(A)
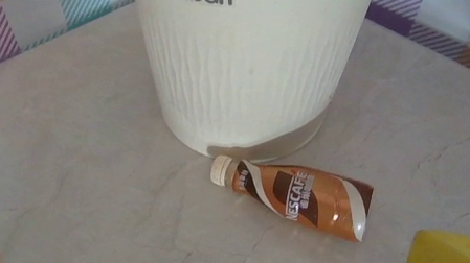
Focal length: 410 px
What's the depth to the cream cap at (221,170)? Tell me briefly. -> 44.4 centimetres or so.
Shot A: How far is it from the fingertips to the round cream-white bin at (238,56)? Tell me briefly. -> roughly 27.5 centimetres
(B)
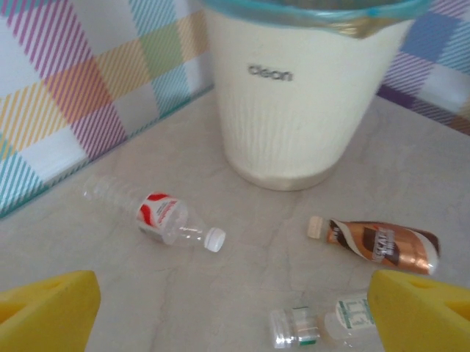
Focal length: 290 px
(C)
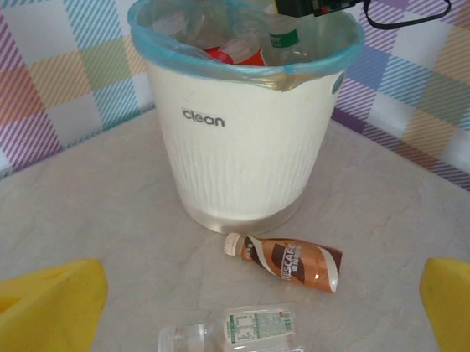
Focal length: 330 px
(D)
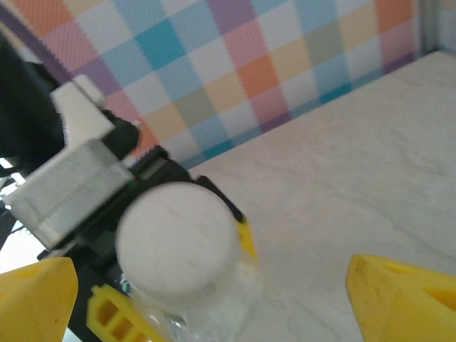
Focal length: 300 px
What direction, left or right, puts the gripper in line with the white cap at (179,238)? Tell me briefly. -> left
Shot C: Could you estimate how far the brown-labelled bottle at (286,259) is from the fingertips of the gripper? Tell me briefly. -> Around 35.6 centimetres, I'd say.
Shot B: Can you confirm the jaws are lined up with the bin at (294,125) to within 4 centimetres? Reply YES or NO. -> NO
